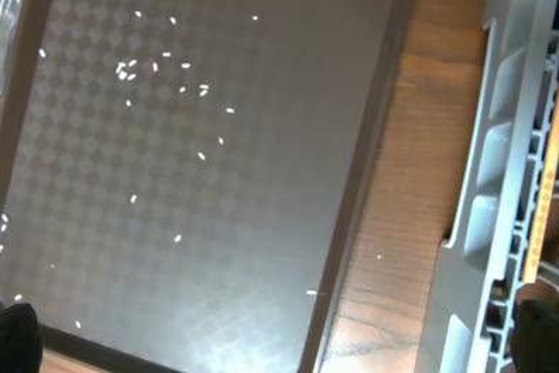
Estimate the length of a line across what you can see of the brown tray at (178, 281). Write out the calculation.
True size ≈ 30.4 cm
Opposite edges: (8, 88), (367, 177)
Apparent size = √((367 - 8)² + (177 - 88)²) = 370 px
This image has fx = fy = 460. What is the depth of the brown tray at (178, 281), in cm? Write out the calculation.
Distance from the camera = focal length · true size / apparent size = 460 · 30.4 / 370 = 37.8 cm
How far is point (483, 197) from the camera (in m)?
0.259
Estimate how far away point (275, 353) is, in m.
0.342
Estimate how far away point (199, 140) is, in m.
0.354
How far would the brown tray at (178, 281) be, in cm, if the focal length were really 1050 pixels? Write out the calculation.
Distance from the camera = focal length · true size / apparent size = 1050 · 30.4 / 370 = 86.3 cm
